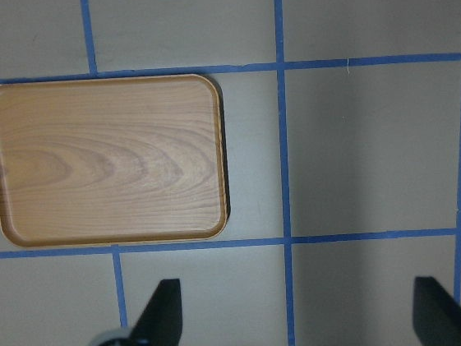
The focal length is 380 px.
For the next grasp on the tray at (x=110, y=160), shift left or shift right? Looks like left.
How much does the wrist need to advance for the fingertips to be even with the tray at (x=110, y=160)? 355 mm or so.
